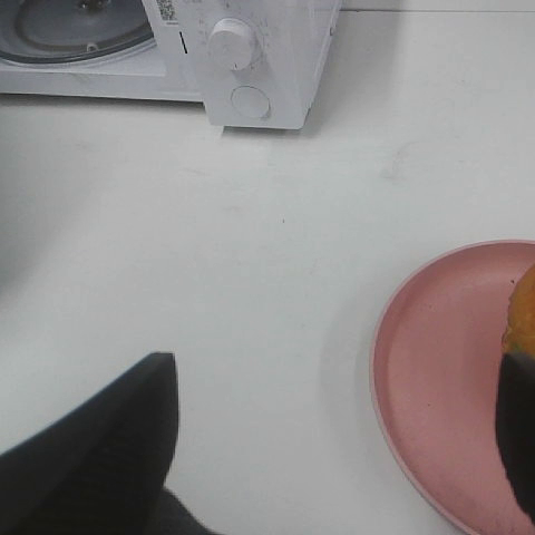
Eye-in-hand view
measured fingertip distance to the round button at (233, 45) ... 38.6 centimeters
the pink plate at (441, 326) range from camera ... 39.3 centimeters
